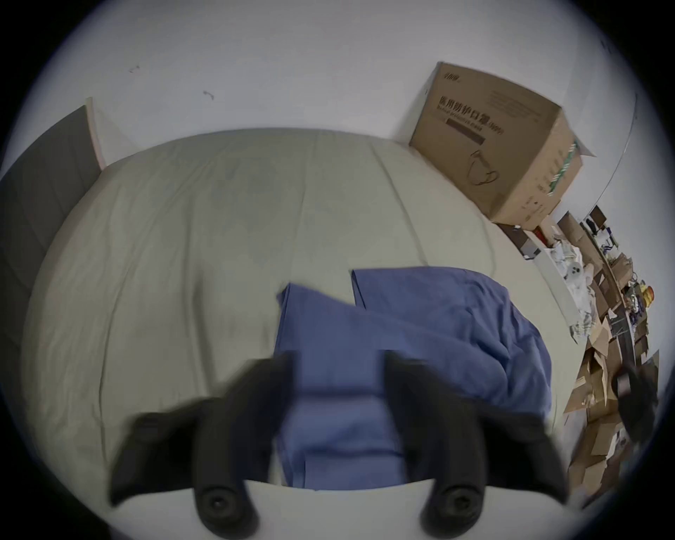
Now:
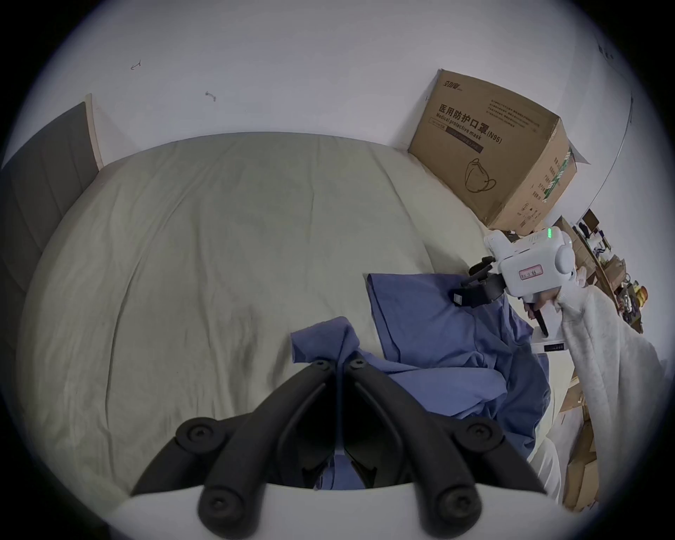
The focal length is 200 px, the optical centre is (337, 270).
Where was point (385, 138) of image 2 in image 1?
[385, 132]
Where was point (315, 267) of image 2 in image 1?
[300, 263]
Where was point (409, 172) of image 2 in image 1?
[409, 165]
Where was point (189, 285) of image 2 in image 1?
[179, 281]
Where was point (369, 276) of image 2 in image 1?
[353, 272]
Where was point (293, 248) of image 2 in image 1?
[279, 243]
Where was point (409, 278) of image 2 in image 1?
[399, 274]
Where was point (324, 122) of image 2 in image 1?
[323, 117]
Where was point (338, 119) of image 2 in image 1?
[336, 114]
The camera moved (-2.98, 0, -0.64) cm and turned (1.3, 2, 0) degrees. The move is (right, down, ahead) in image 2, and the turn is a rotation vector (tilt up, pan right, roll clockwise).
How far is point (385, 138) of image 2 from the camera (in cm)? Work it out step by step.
Match in image 1: (385, 132)
Lens distortion: too large to triangulate
Estimated depth ≈ 81.3 cm
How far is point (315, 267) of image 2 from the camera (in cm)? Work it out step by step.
Match in image 1: (300, 263)
Lens distortion: small
With the camera's turn undone = (300, 263) rotated by (-1.3, -2, 0) degrees = (293, 268)
Disparity in x = 293 - 315 = -22 px
Pixels from centre = 293 - 337 = -44 px
Depth = (focal length × move right - pixels from centre × move ahead) / disparity = (200 × (-2.98) - (-44) × (-0.64)) / (-22) = (-596 - 28.16) / (-22) = -624.16 / (-22) = 28.4 cm
